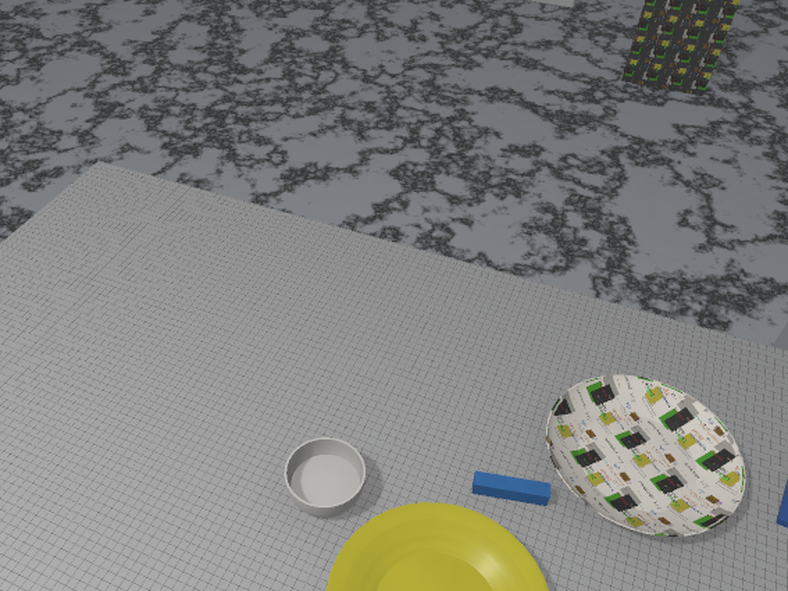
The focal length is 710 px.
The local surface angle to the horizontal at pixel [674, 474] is 0 deg.
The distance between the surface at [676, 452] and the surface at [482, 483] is 0.20 meters.
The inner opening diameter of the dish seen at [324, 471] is 0.07 meters.
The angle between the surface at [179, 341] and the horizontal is 0 deg.
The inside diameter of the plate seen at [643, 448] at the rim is 0.18 meters.
